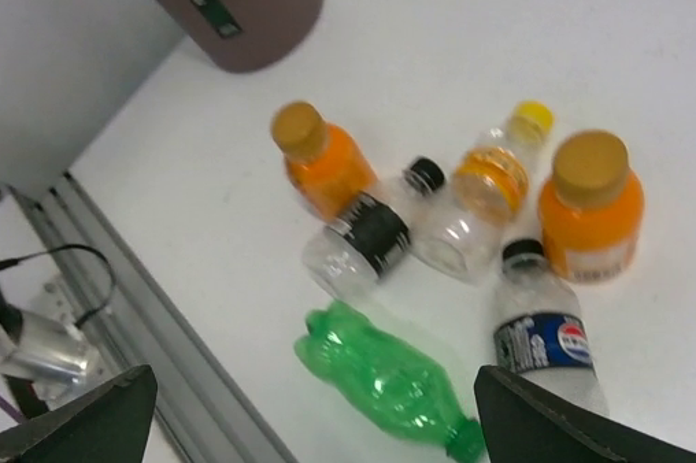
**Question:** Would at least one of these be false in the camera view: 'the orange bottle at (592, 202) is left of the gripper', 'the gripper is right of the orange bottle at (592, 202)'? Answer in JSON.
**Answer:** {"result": "yes"}

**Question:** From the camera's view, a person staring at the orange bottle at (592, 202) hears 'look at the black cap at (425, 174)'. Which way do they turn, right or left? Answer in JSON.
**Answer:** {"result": "left"}

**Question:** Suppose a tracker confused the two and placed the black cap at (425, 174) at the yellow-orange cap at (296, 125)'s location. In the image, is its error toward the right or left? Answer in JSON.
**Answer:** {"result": "left"}

